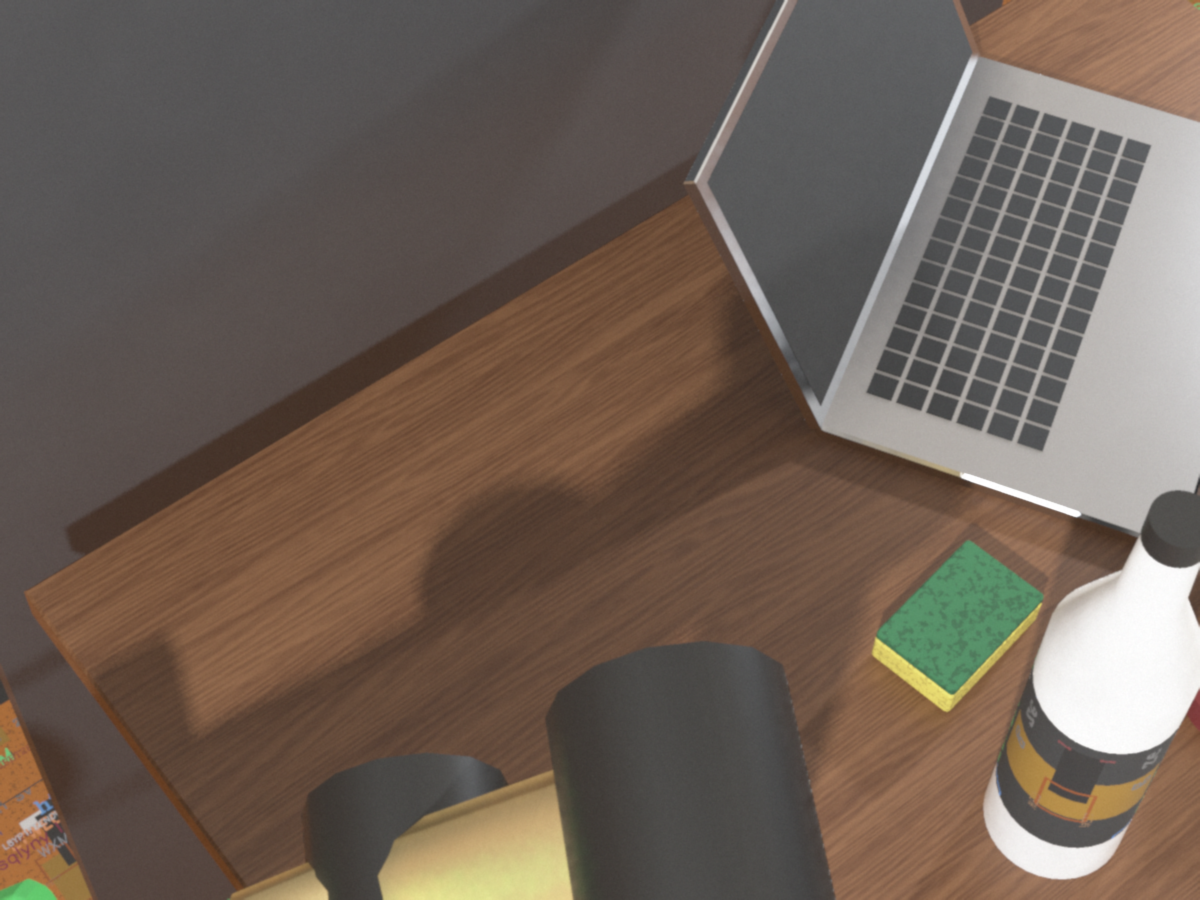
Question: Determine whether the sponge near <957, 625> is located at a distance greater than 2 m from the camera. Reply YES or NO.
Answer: NO

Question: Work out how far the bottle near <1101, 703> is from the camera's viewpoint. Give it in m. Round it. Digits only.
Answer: 1.1

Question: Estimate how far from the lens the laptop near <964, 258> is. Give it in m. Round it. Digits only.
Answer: 1.4

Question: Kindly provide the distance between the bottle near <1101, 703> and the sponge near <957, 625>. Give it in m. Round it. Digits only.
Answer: 0.2

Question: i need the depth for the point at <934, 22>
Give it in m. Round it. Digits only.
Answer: 1.5

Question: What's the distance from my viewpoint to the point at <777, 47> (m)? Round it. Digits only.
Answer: 1.3

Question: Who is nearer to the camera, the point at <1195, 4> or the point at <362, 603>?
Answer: point at <362, 603>

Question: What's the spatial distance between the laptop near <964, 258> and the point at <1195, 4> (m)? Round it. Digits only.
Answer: 1.5

